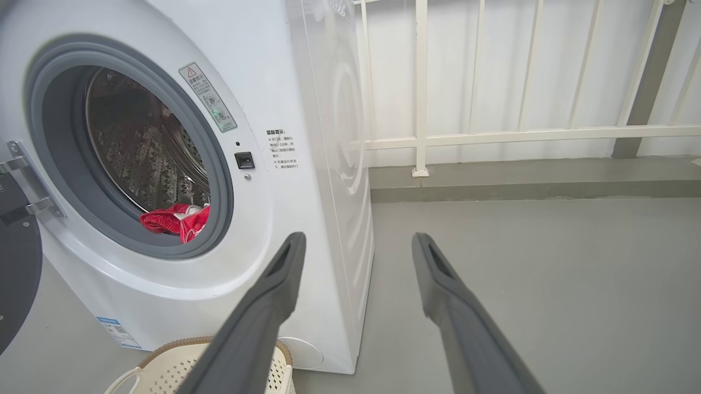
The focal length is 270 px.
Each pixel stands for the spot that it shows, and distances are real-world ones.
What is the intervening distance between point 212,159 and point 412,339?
512 millimetres

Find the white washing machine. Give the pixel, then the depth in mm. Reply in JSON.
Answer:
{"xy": [296, 82], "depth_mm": 265}

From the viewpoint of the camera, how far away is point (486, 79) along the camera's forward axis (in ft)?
3.16

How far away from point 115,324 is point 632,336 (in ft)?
3.45

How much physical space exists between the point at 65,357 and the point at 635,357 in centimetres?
125.6

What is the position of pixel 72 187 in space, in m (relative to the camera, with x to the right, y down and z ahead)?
(-0.446, -0.010, 0.412)

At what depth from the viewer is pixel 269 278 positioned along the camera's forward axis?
0.07 m

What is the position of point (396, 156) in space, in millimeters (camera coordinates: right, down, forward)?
(198, -160, 1131)

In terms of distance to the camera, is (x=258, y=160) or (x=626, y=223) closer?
(x=258, y=160)

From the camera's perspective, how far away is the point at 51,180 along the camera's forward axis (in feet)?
1.34

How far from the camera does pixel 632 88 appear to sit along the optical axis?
895 mm

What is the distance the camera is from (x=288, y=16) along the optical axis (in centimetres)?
24.1

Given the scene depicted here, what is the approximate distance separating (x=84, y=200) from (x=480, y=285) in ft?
2.69

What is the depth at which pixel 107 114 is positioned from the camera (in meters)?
0.48

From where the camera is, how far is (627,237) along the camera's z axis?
2.336 feet

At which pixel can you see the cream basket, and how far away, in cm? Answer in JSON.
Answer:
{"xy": [164, 366], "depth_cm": 46.4}

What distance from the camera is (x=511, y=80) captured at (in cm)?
95.2

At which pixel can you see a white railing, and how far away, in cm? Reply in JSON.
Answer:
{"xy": [494, 137], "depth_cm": 98.8}

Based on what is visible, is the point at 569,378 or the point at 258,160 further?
the point at 569,378

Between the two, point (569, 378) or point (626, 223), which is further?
point (626, 223)
